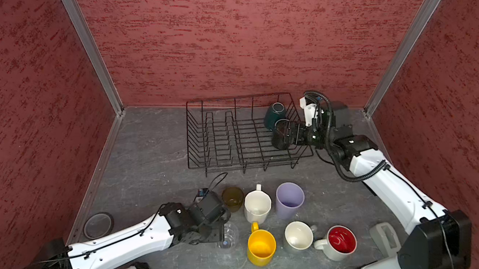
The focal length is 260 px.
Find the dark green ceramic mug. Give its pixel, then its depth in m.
(277, 111), 1.050 m
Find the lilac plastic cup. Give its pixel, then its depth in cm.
(291, 195), 85.4 cm
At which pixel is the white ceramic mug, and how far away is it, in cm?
(257, 203), 87.7 cm
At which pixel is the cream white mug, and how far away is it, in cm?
(297, 234), 82.7 cm
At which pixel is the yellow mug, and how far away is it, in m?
(261, 244), 0.833 m
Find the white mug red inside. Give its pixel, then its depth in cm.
(340, 242), 83.6 cm
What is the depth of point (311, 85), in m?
1.181
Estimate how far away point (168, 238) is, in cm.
53.0
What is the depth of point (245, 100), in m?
1.246
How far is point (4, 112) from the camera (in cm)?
64.3
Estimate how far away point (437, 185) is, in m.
0.869
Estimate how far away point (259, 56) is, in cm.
105.3
